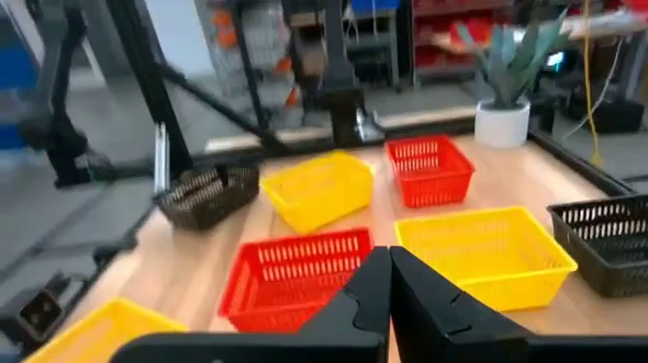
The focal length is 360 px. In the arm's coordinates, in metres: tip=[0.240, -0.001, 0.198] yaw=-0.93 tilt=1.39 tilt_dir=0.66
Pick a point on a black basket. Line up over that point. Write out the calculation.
Black basket: pixel (630, 237)
Going straight down, the gripper lands: below the picture
Error right in the picture: about 0.274 m
Error up in the picture: about 0.237 m
Picture right, in the arm's axes = (cos(yaw), sin(yaw)) = (cos(-0.93), sin(-0.93)) = (0.598, -0.802)
Picture up, in the arm's axes = (-sin(yaw), cos(yaw)) = (0.802, 0.598)
Move = error right * picture right + error up * picture up = 0.274 * (0.598, -0.802) + 0.237 * (0.802, 0.598) = (0.354, -0.078) m
Goal = tip + move = (0.240, -0.001) + (0.354, -0.078) = (0.594, -0.079) m
Length of the move = sqrt(0.354^2 + (-0.078)^2) = 0.362 m
Already lined up (within 0.02 m)? 0.362 >= 0.02, so no
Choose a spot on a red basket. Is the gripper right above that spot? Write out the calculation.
Red basket: pixel (419, 180)
Going straight down, the gripper lands: below the picture
Error right in the picture: about 0.057 m
Error up in the picture: about 0.359 m
Picture right, in the arm's axes = (cos(yaw), sin(yaw)) = (cos(-0.93), sin(-0.93)) = (0.598, -0.802)
Picture up, in the arm's axes = (-sin(yaw), cos(yaw)) = (0.802, 0.598)
Move = error right * picture right + error up * picture up = 0.057 * (0.598, -0.802) + 0.359 * (0.802, 0.598) = (0.322, 0.169) m
Goal = tip + move = (0.240, -0.001) + (0.322, 0.169) = (0.562, 0.168) m
Length of the move = sqrt(0.322^2 + 0.169^2) = 0.364 m
Lined up (within 0.02 m)? 0.364 >= 0.02, so no
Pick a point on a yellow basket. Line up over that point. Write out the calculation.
Yellow basket: pixel (489, 248)
Going straight down, the gripper lands: below the picture
Error right in the picture: about 0.118 m
Error up in the picture: about 0.238 m
Picture right, in the arm's axes = (cos(yaw), sin(yaw)) = (cos(-0.93), sin(-0.93)) = (0.598, -0.802)
Picture up, in the arm's axes = (-sin(yaw), cos(yaw)) = (0.802, 0.598)
Move = error right * picture right + error up * picture up = 0.118 * (0.598, -0.802) + 0.238 * (0.802, 0.598) = (0.261, 0.048) m
Goal = tip + move = (0.240, -0.001) + (0.261, 0.048) = (0.501, 0.047) m
Length of the move = sqrt(0.261^2 + 0.048^2) = 0.265 m
Already lined up (within 0.02 m)? 0.265 >= 0.02, so no
